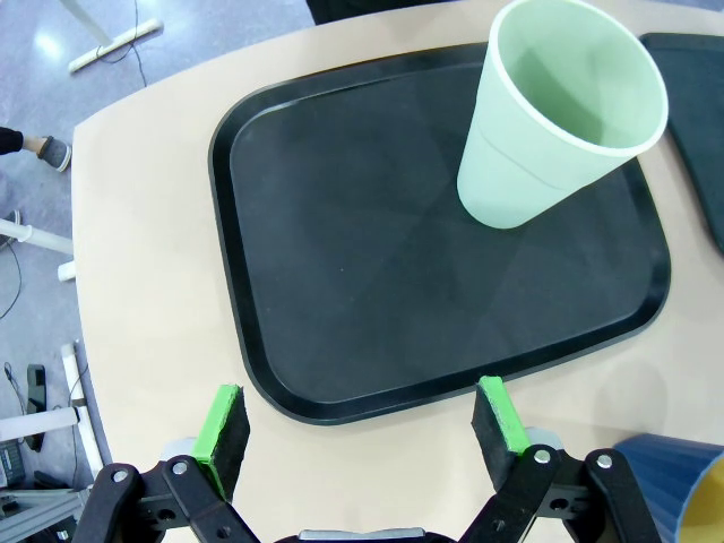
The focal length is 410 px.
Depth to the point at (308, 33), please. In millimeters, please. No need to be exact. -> Approximately 330 mm
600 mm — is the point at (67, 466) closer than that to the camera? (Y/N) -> N
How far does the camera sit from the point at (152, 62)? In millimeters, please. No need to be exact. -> Approximately 1366 mm
